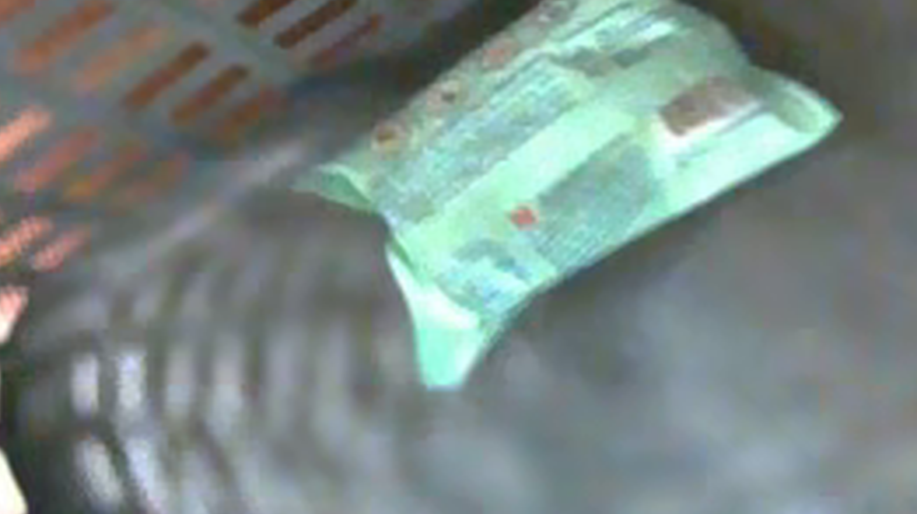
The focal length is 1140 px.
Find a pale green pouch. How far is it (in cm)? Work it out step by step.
Location: (610, 113)
Edge pixels: (390, 263), (726, 36)
Size in pixels = sqrt((726 - 390)^2 + (263 - 36)^2) = 405 px
True size: about 10.9 cm
Depth = focal length * true size / size in pixels = 1140 * 10.9 / 405 = 30.7 cm
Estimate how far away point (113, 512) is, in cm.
34.8
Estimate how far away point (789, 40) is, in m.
0.329
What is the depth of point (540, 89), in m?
0.305
